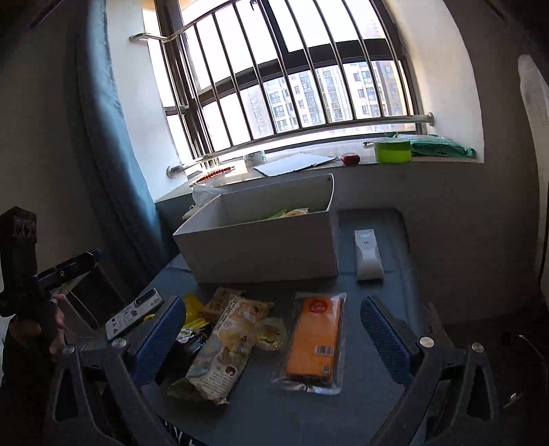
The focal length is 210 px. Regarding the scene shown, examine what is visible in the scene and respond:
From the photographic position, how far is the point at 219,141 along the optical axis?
107.6 centimetres

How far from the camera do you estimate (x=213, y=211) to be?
0.498 meters

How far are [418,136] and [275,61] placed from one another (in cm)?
72.1

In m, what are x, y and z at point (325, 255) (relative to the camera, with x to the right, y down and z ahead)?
(0.083, 0.028, 0.313)

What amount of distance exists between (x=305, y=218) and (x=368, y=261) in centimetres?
12.4

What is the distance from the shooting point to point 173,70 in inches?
33.58

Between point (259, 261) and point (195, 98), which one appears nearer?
point (259, 261)

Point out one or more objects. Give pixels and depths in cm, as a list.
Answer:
- phone (135, 312): 36.0 cm
- white remote (368, 254): 31.6 cm
- orange pack (314, 341): 22.9 cm
- green tub (392, 151): 41.1 cm
- beige pack (226, 347): 22.5 cm

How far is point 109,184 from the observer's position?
61.4 centimetres

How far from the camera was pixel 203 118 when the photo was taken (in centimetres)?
99.9

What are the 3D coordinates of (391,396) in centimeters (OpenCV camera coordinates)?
(12.5, 16.5, 14.6)

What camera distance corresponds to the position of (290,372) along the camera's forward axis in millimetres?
202

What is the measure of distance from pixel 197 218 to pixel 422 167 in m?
0.557

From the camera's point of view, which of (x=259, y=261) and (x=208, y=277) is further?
(x=208, y=277)

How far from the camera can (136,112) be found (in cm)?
69.4

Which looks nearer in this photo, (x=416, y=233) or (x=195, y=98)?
(x=416, y=233)

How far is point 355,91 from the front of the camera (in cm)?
69.3

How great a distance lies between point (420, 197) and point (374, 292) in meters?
0.343
